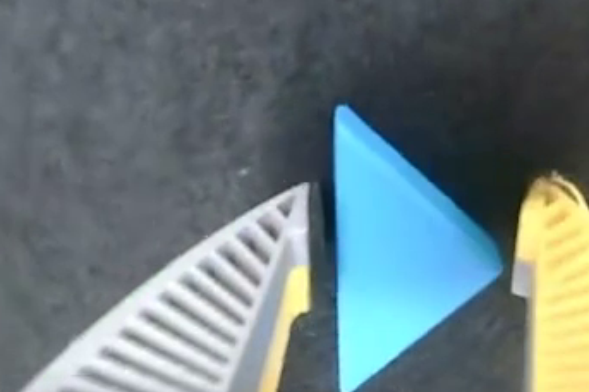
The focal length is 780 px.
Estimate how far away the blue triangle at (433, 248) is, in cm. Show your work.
Physical size ≈ 2.2 cm
Edge pixels: (337, 251), (495, 247)
Apparent size = √((495 − 337)² + (251 − 247)²) = 158 px
Depth = focal length × physical size / apparent size = 780 × 2.2 / 158 = 10.9 cm
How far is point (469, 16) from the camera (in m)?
0.10
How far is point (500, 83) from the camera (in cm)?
10.6
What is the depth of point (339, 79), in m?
0.10
